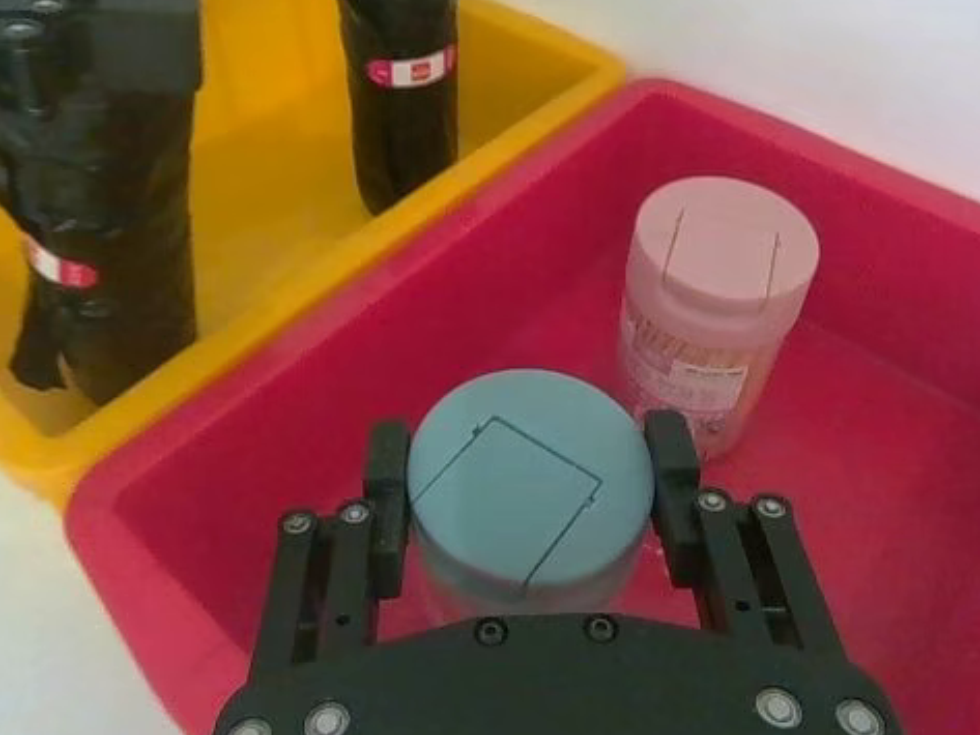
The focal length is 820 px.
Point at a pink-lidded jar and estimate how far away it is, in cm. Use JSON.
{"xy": [726, 253], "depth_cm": 20.7}
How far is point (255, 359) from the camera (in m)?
0.195
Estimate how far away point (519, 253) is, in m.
0.261
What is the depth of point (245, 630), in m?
0.210
